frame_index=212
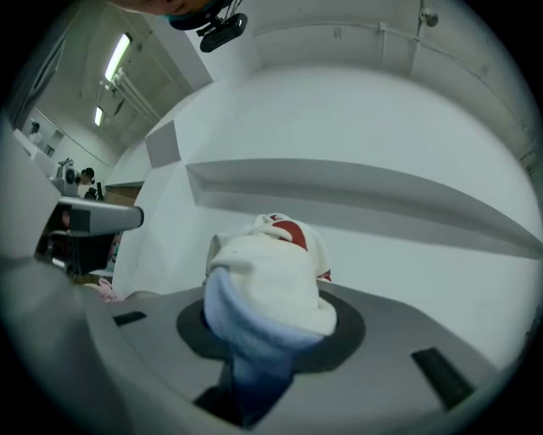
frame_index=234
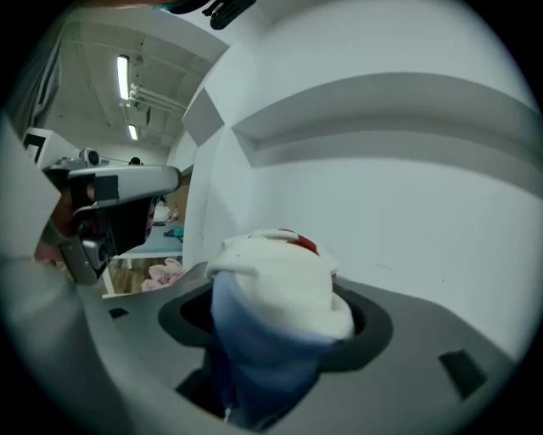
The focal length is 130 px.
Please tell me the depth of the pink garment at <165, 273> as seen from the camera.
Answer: Roughly 0.358 m
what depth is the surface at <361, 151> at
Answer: Roughly 0.302 m
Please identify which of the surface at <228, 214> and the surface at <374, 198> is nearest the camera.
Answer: The surface at <374, 198>
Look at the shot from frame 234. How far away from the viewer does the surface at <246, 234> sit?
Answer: Roughly 0.612 m
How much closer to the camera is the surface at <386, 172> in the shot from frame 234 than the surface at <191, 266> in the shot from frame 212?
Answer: 0.261 m
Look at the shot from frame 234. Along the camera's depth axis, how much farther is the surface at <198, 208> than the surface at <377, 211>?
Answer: Roughly 0.286 m
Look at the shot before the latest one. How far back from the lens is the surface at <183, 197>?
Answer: Roughly 0.563 m
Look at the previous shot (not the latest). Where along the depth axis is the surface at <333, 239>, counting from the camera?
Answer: Roughly 0.405 m
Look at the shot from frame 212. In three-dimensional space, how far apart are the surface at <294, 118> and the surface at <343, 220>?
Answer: Roughly 0.438 m
